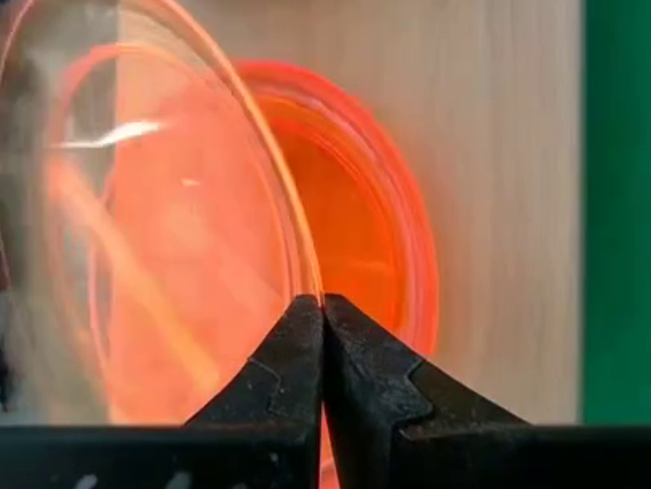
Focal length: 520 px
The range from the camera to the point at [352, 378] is three inches.
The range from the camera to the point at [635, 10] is ten inches.
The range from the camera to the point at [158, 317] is five inches.
